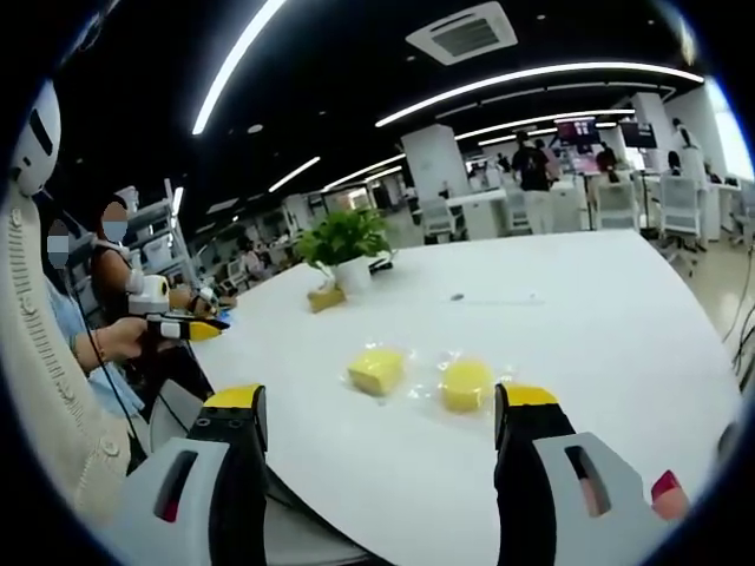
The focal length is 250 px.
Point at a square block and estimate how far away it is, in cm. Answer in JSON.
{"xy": [378, 369], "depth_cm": 42.1}
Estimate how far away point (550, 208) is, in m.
2.27
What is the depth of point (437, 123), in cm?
513.2
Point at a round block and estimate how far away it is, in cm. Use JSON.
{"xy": [466, 383], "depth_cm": 32.4}
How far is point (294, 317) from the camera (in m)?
0.92
